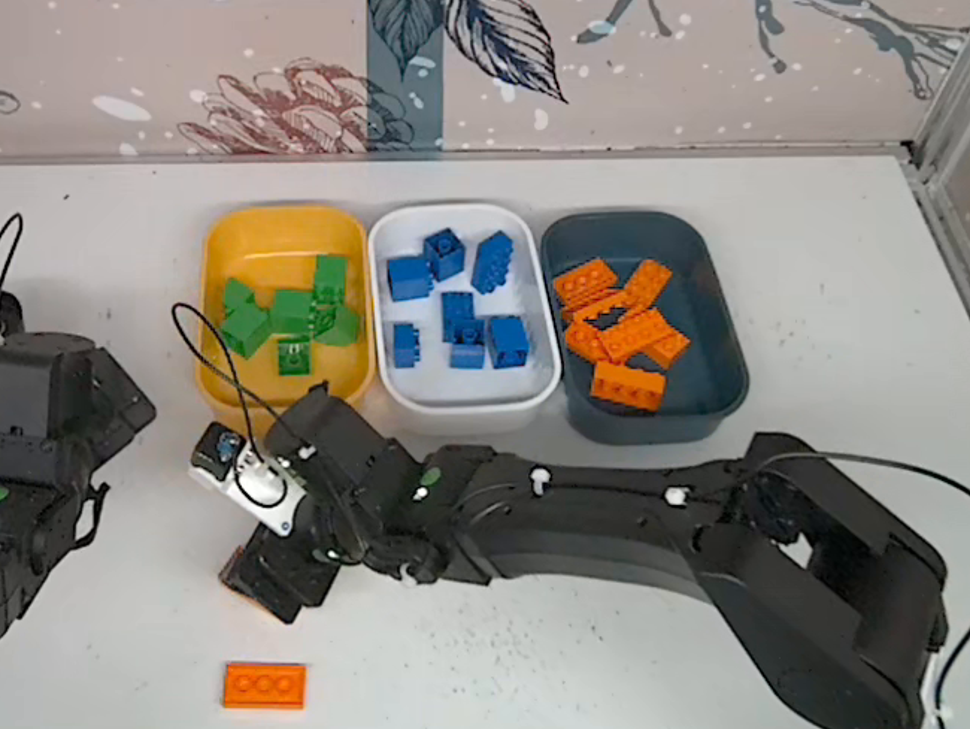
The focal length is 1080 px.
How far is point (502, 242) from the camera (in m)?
1.075
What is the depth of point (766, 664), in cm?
51.7
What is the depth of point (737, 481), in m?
0.546
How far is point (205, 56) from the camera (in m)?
1.176
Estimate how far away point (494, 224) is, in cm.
108.8
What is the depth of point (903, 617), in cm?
52.1
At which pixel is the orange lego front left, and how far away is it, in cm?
(248, 683), 85.4 cm
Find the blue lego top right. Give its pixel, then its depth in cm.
(509, 339), 105.2 cm
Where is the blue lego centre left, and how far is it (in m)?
(409, 277), 1.117 m
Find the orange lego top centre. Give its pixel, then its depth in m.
(636, 387), 1.017 m
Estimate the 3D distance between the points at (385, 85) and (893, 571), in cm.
80.1
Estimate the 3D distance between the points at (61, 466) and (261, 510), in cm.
16.9
